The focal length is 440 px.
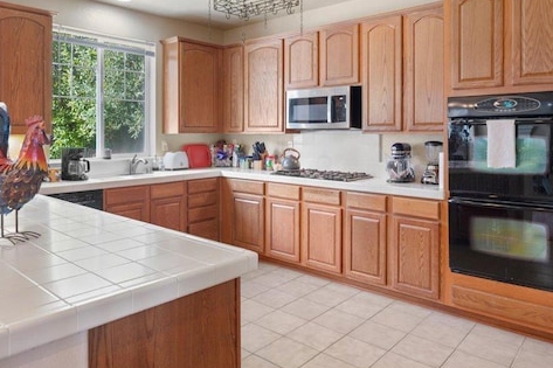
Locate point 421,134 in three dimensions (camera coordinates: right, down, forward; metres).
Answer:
(1.27, -0.43, 3.94)

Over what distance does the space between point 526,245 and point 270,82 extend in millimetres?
2845

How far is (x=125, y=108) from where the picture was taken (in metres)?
4.76

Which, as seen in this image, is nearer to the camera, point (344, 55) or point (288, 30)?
point (344, 55)

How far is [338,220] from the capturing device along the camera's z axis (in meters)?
3.92

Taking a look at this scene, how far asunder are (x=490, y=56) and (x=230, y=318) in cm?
260

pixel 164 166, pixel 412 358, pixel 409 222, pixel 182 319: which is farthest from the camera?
pixel 164 166

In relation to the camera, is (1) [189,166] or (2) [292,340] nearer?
(2) [292,340]

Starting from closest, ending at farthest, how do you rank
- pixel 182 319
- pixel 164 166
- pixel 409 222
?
pixel 182 319
pixel 409 222
pixel 164 166

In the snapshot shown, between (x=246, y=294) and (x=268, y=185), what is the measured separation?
1192mm

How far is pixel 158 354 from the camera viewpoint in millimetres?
1230

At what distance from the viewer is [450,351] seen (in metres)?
2.80

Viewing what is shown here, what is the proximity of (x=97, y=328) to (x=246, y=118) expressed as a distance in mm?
4025

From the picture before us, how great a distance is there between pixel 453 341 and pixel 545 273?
0.72 m

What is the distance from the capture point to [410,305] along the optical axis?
3.55m

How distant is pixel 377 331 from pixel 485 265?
0.88 m

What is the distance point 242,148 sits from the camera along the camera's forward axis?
5405 mm

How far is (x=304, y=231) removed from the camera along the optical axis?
418 centimetres

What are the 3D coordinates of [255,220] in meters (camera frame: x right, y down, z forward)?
(-0.22, 0.37, 4.57)

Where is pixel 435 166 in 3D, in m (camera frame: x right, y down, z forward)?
(1.32, -0.15, 3.74)

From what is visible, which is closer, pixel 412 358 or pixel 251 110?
pixel 412 358

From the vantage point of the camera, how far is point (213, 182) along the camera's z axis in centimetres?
481

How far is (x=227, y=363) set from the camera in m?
1.43
